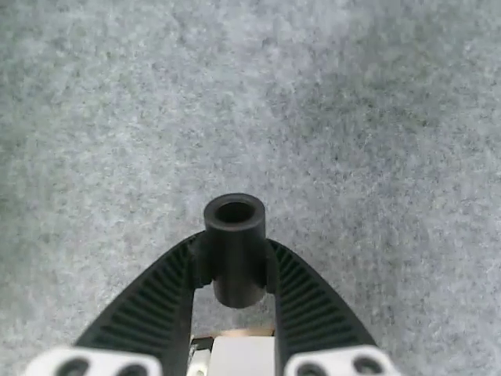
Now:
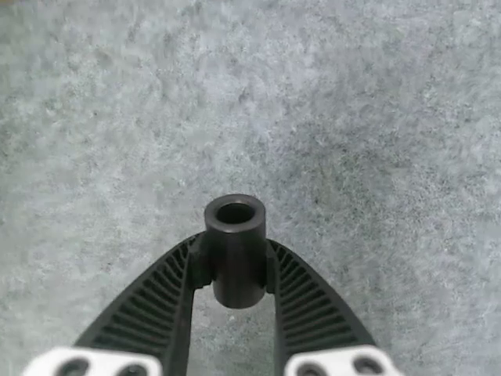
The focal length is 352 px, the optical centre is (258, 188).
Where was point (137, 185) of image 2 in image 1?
[157, 135]
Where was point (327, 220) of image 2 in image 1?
[345, 177]
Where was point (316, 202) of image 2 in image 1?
[336, 159]
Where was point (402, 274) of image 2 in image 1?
[414, 232]
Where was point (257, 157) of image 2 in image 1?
[279, 110]
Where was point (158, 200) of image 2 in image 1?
[178, 152]
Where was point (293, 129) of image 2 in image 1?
[318, 81]
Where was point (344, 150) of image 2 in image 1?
[370, 106]
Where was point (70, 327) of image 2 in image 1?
[102, 265]
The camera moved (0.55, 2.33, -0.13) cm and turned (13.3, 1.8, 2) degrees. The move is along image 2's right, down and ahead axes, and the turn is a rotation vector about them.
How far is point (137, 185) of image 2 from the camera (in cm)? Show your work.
Same point in image 1: (157, 135)
Lens distortion: small
With the camera's turn undone = (157, 135) rotated by (-13.3, -1.8, -2) degrees = (145, 221)
Parallax in y = 221 - 185 = 36 px
Pixels from centre = 221 - 188 = 33 px
Depth = (focal length * move down - pixels from centre * move ahead) / parallax = (352 * 2.33 - 33 * (-0.13)) / 36 = (820.16 - (-4.29)) / 36 = 824.45 / 36 = 22.9 cm
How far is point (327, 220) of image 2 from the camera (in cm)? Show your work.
Same point in image 1: (345, 177)
Lens distortion: small
With the camera's turn undone = (345, 177) rotated by (-13.3, -1.8, -2) degrees = (336, 257)
Parallax in y = 257 - 220 = 37 px
Pixels from centre = 257 - 188 = 69 px
Depth = (focal length * move down - pixels from centre * move ahead) / parallax = (352 * 2.33 - 69 * (-0.13)) / 37 = (820.16 - (-8.97)) / 37 = 829.13 / 37 = 22.4 cm
